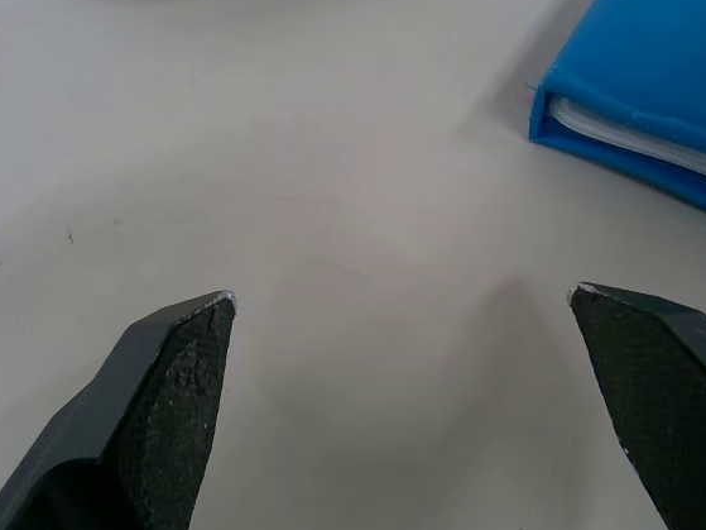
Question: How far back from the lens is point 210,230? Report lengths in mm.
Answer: about 127 mm

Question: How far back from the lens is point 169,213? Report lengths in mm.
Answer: about 130 mm

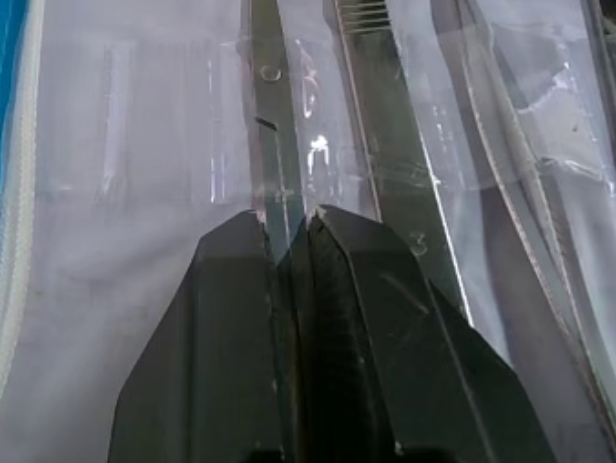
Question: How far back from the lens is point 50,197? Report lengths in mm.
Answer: about 104 mm

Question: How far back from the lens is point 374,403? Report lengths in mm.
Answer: about 63 mm

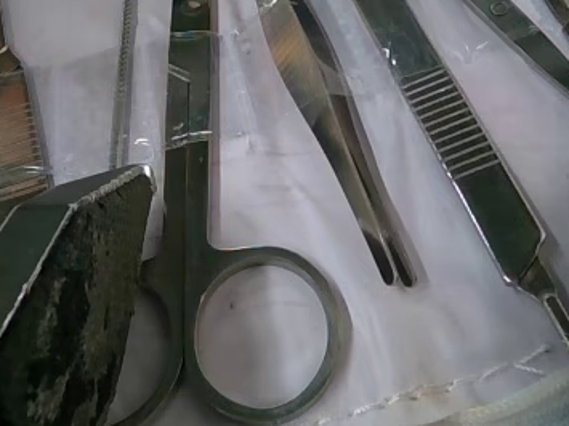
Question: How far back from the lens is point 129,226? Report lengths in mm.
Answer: about 96 mm

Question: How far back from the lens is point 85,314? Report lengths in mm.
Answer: about 76 mm

